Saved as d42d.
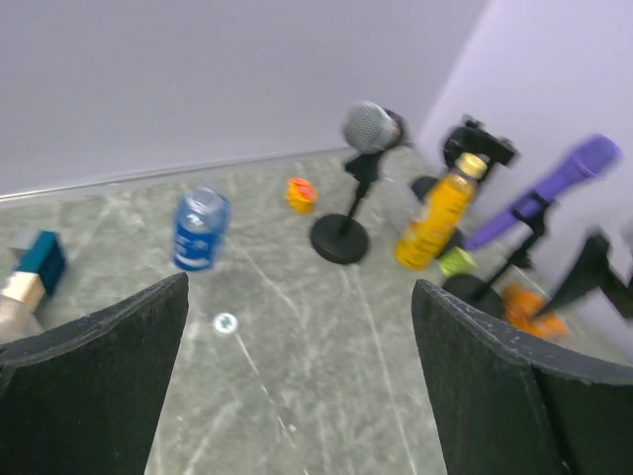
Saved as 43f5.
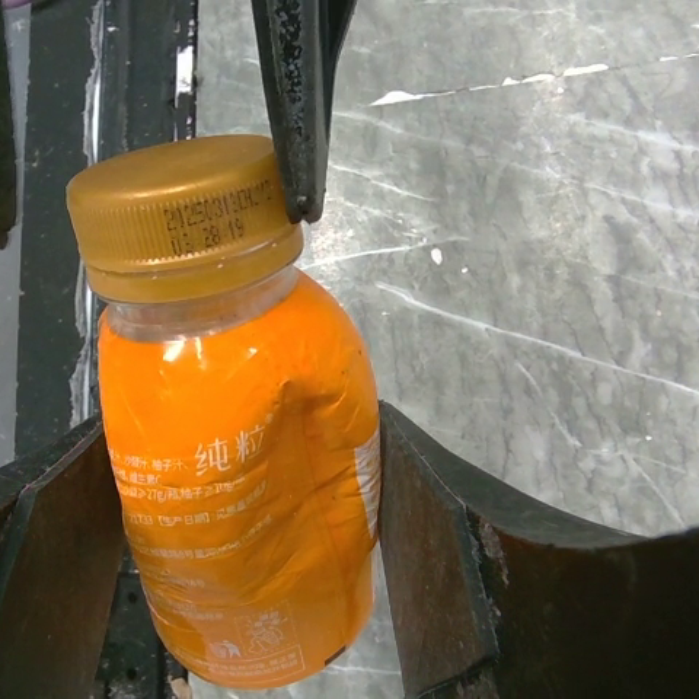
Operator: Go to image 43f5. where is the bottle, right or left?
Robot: Left.
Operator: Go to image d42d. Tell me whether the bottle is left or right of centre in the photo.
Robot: Right.
